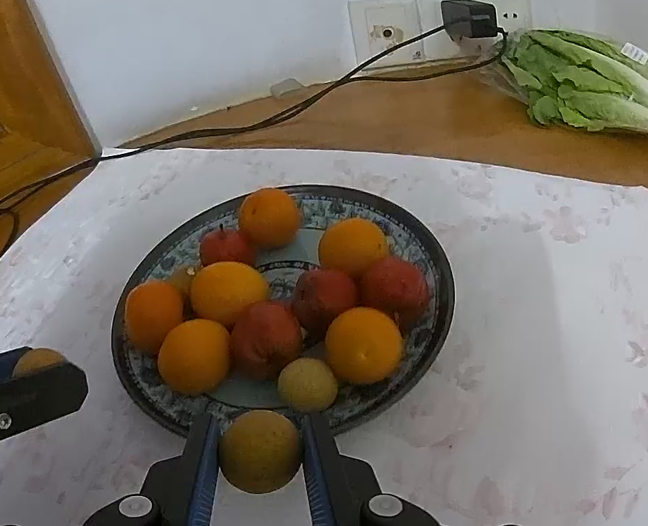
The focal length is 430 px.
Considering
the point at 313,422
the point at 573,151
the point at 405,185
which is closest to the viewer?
the point at 313,422

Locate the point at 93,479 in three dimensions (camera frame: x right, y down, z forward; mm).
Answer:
(-105, 100, 159)

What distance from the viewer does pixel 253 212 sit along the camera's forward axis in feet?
0.77

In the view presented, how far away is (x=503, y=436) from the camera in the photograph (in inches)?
6.22

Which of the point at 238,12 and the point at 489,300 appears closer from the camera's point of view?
the point at 489,300

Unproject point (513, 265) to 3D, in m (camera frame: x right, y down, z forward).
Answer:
(0.108, -0.001, 0.228)

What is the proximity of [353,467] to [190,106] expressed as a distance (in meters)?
0.47

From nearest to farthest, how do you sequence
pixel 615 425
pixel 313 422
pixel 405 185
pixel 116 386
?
pixel 313 422 → pixel 615 425 → pixel 116 386 → pixel 405 185

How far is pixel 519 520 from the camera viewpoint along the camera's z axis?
5.15 inches

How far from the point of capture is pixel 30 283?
0.912 ft

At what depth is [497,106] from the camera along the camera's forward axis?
0.40m

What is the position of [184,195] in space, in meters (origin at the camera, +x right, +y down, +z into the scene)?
(-0.111, -0.057, 0.333)

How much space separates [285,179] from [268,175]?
0.02 metres

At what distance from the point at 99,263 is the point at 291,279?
151 mm

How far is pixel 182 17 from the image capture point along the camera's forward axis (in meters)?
0.40

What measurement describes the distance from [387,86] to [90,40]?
0.33 metres

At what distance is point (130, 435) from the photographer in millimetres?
176

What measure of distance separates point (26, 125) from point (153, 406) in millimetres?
413

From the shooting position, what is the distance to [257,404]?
0.18m

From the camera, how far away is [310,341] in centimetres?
18.4

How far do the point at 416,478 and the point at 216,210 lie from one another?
199 mm

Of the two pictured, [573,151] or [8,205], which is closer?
[573,151]

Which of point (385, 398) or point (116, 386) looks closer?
point (385, 398)
